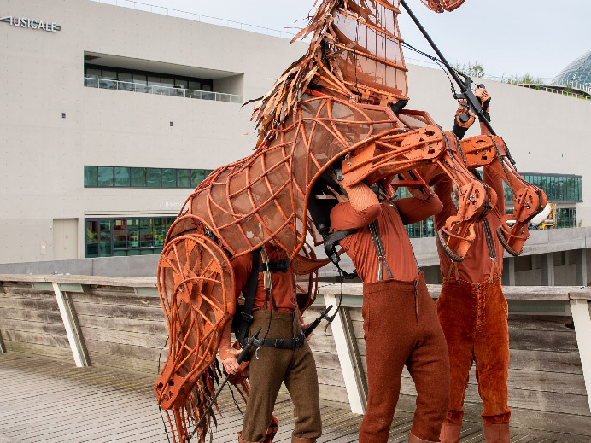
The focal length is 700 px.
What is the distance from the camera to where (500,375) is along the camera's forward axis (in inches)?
141

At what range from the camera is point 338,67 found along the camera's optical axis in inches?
135

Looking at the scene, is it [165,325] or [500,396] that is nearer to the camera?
[500,396]

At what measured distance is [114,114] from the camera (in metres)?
23.4

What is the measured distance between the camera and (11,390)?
6748 millimetres

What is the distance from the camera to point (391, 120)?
3143 mm

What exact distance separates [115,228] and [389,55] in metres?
21.2

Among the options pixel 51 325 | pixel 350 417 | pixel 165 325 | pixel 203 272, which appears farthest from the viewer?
pixel 51 325

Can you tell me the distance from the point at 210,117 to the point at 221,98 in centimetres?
131

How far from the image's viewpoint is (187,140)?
24.9 meters

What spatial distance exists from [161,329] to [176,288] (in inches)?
121

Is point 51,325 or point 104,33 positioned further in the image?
point 104,33

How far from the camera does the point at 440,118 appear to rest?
31739mm

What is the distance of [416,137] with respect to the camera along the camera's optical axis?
9.70ft

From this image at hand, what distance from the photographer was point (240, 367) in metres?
3.63

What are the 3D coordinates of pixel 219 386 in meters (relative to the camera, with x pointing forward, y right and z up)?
(4.14, -0.43, -0.94)

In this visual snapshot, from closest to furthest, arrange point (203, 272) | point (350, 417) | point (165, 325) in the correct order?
point (203, 272), point (350, 417), point (165, 325)

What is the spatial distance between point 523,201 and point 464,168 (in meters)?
0.58

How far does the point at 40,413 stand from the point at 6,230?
17.2m

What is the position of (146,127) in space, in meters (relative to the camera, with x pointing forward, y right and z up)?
(23.90, -5.02, 3.19)

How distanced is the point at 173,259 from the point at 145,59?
21487 millimetres

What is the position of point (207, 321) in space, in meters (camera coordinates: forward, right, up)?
(3.68, -0.45, -0.51)

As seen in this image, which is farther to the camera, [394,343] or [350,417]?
[350,417]
